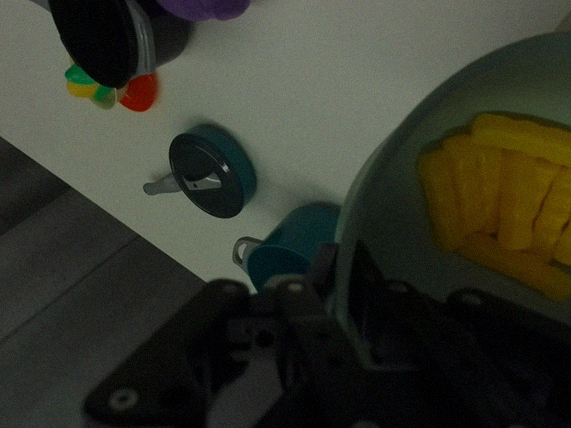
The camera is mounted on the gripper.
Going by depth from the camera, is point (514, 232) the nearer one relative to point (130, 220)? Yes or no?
yes
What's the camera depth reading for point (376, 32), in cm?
33 cm
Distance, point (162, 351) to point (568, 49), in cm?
16 cm
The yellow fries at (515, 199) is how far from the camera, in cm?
20 cm
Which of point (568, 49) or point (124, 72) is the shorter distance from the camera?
point (568, 49)
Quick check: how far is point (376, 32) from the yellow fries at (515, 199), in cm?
18 cm
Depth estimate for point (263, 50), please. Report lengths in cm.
39 cm
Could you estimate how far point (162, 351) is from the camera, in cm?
10 cm
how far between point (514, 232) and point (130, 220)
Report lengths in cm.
68 cm
